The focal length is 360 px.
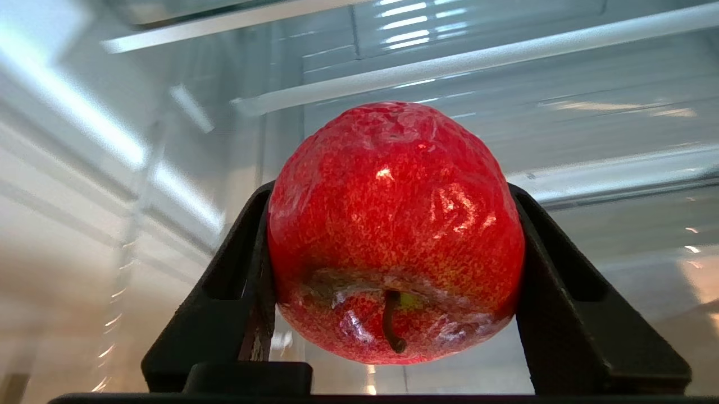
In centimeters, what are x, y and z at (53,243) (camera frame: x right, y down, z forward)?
(-30.8, 4.6, 37.0)

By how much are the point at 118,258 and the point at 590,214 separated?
494mm

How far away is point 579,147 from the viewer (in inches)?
12.91

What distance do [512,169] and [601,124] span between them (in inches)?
3.37

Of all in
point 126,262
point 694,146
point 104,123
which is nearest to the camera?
point 104,123

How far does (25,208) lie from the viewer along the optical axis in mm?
313

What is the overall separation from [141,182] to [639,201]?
424mm

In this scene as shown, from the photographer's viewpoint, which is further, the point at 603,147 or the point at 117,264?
the point at 117,264

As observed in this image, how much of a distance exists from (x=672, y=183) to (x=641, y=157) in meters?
0.05

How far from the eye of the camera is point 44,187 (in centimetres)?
29.2

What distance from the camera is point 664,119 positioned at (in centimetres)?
32.3

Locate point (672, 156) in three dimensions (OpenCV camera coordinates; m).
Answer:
(0.266, -0.035, 0.320)

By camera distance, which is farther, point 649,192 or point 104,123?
point 649,192

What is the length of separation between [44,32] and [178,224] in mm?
185

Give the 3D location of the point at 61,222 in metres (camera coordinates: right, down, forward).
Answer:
(-0.276, 0.023, 0.339)

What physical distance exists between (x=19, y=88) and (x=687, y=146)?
46.8 centimetres

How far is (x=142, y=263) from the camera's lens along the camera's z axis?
0.43 metres

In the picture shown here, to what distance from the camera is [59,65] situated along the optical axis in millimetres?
193

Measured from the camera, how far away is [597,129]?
328 millimetres

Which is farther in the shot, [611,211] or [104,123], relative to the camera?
[611,211]

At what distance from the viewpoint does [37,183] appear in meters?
0.29

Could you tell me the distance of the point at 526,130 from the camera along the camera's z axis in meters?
0.34

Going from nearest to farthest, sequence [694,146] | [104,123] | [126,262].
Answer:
[104,123], [694,146], [126,262]
